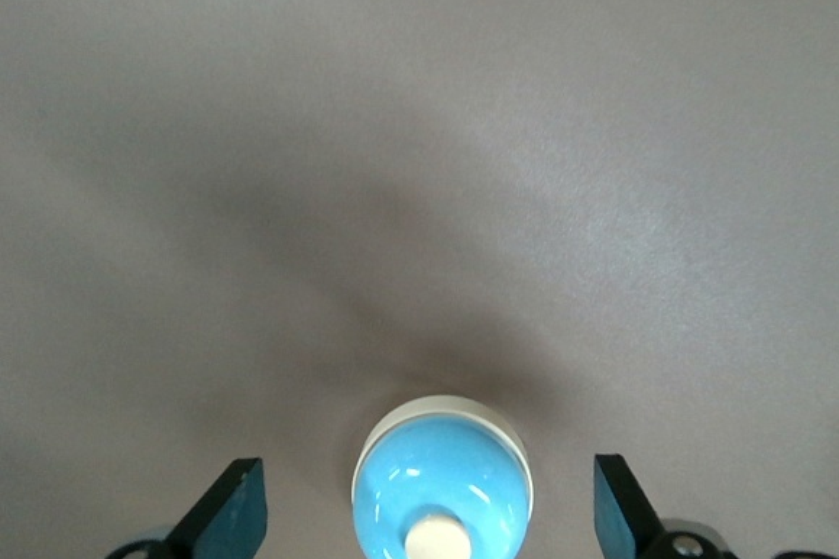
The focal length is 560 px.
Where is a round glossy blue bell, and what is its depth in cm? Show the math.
Location: (441, 477)
Edges: (353, 497), (531, 497)
Size in pixels = 531 - 353 = 178 px
Physical size ~ 5.7 cm
Depth = focal length * physical size / size in pixels = 560 * 5.7 / 178 = 17.9 cm
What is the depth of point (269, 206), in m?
0.19
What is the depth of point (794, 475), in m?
0.20
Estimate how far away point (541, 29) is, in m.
0.18
